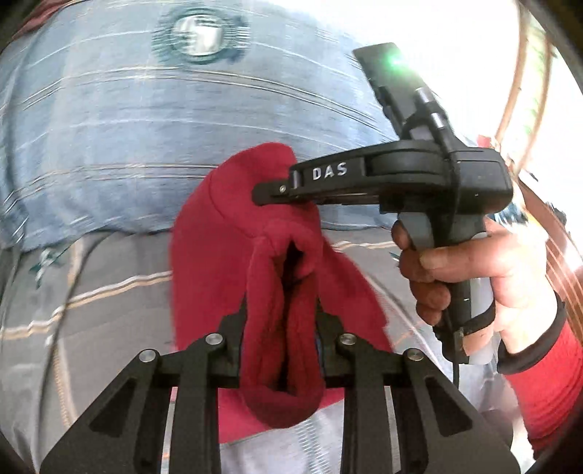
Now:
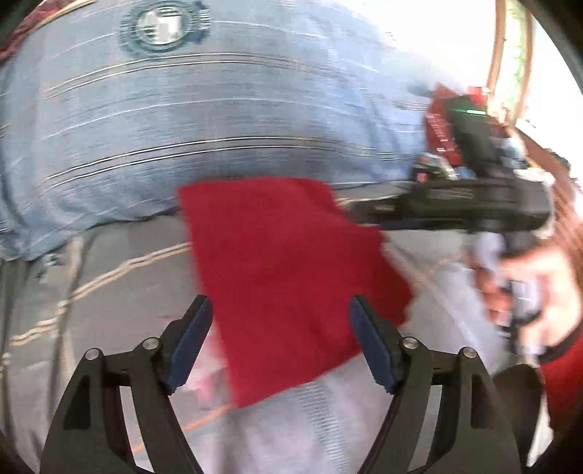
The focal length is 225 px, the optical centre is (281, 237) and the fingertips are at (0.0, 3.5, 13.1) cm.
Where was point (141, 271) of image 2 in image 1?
[145, 291]
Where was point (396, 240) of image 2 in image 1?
[391, 289]
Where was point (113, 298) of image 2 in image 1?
[113, 313]
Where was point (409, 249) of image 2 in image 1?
[402, 298]
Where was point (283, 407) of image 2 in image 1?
[276, 438]
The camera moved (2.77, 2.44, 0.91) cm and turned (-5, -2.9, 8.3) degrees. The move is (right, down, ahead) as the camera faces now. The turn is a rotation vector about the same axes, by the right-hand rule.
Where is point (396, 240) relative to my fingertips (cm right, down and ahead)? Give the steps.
Match in image 1: (391, 289)
Lens distortion: too large to triangulate
Estimated depth: about 31.5 cm
Right of the camera: about 17.8 cm
Down from the camera: about 0.5 cm
Offset = (right, down, depth) - fingertips = (17.8, 0.5, 31.5) - (0.0, 3.5, 13.1) = (17.8, -3.0, 18.4) cm
Would the fingertips close on that exact spot? no
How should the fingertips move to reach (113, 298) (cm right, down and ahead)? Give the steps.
Match in image 1: (113, 313)
Lens distortion: too large to triangulate
Estimated depth: about 20.0 cm
Right of the camera: about -19.5 cm
Down from the camera: about 7.0 cm
Offset = (right, down, depth) - fingertips = (-19.5, 7.0, 20.0) - (0.0, 3.5, 13.1) = (-19.5, 3.5, 6.9) cm
Would the fingertips close on that exact spot? no
